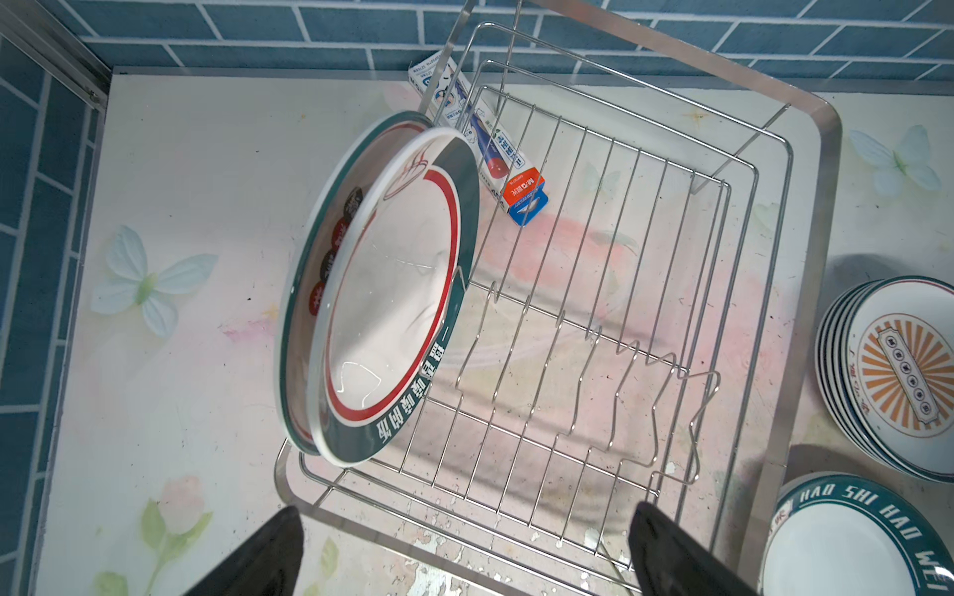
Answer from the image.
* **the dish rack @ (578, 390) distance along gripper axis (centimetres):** 20.4
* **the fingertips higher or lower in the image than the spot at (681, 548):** higher
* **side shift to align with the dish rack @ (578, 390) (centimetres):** 11.5 right
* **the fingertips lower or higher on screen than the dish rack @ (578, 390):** lower
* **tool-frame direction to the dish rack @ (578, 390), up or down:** down
